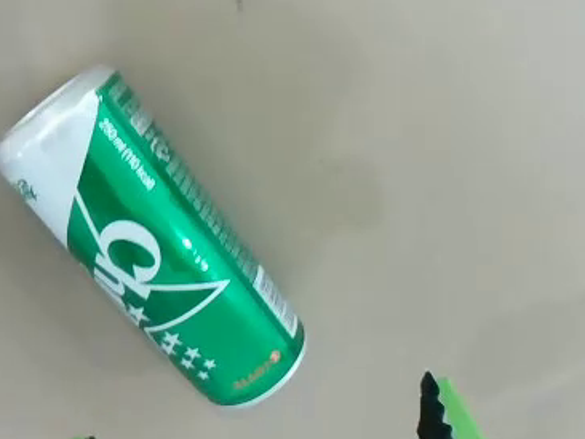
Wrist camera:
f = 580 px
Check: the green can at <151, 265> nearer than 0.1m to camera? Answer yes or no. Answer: No.
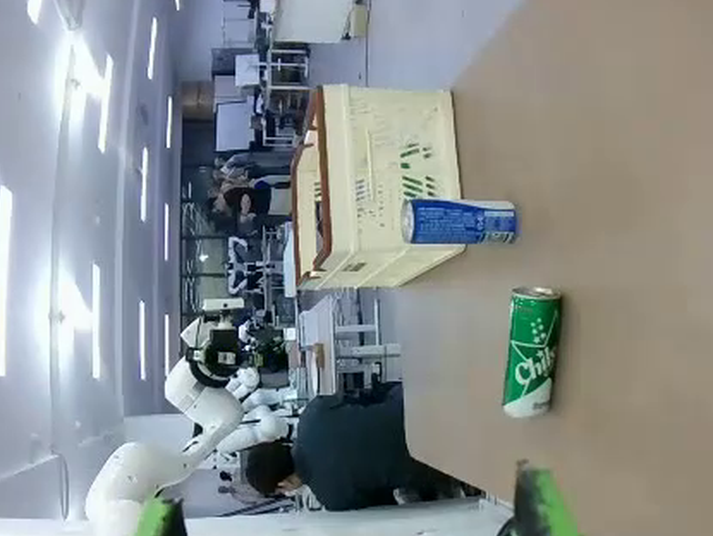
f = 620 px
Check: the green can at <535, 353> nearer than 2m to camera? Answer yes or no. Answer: Yes.
